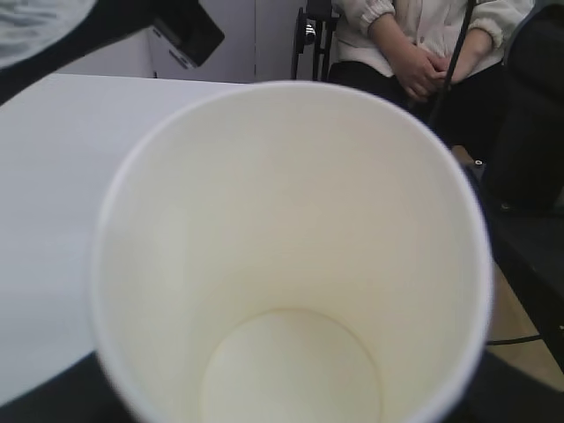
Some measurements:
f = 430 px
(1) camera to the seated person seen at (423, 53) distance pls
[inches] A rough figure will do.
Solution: About 39 in from the camera.
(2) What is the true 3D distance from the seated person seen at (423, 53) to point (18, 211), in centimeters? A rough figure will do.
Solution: About 87 cm.
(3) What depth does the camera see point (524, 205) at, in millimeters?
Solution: It's about 366 mm away.
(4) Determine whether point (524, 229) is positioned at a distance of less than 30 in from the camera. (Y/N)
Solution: Y
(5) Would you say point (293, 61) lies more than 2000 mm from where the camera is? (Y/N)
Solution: N
